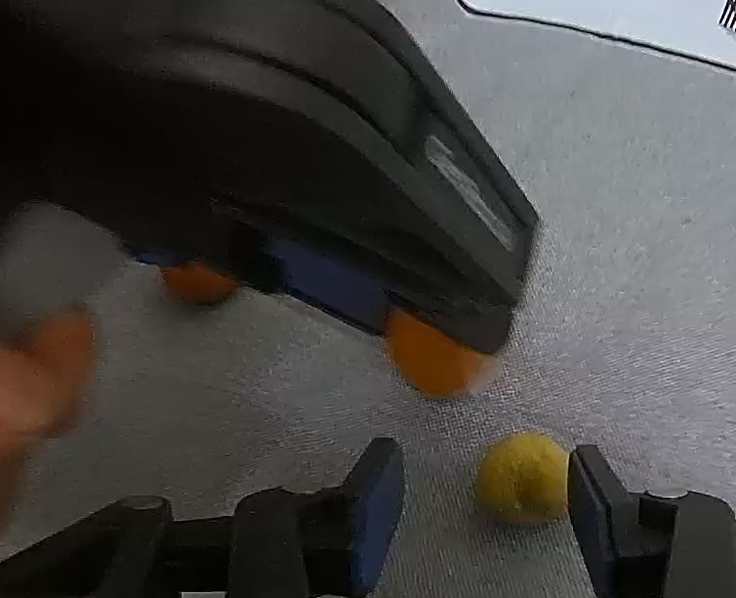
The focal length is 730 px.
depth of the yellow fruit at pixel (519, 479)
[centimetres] 19.3 centimetres
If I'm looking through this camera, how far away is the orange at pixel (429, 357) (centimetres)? 20.6 centimetres
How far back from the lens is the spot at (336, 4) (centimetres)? 8.3 centimetres
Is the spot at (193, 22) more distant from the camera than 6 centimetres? yep
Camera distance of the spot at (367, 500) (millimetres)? 106 millimetres
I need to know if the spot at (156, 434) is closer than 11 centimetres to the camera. nope
